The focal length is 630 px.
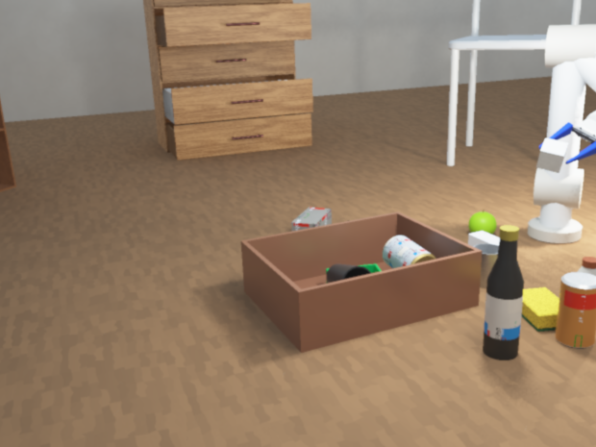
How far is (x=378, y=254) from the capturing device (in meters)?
1.511

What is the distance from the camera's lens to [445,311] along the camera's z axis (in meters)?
1.257

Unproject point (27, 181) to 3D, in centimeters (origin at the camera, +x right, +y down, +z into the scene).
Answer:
(-104.6, -16.4, 244.2)

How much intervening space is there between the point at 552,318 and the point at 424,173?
1.215 m

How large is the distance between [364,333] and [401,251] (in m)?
0.241

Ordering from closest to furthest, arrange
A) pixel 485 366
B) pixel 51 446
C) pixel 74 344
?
1. pixel 51 446
2. pixel 485 366
3. pixel 74 344

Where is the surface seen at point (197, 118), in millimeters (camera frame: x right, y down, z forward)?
(-416, -434, 2617)

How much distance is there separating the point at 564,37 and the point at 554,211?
425 mm

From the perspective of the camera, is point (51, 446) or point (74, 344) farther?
point (74, 344)

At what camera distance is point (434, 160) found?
2531 mm

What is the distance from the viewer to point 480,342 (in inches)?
45.26

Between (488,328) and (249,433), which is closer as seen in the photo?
(249,433)

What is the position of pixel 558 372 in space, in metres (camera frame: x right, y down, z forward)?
(0.431, 0.247, 1.048)

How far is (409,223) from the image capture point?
1.462 meters

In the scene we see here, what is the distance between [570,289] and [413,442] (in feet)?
1.358

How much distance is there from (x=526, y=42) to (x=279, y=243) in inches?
52.26

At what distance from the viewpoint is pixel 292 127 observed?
279.9 centimetres

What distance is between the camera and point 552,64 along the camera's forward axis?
150.3 centimetres

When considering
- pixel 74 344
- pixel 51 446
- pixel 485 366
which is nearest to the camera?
pixel 51 446

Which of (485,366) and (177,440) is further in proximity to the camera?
(485,366)

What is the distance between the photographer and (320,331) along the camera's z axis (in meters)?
1.142

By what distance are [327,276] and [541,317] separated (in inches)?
16.23

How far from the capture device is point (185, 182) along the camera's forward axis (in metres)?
2.340
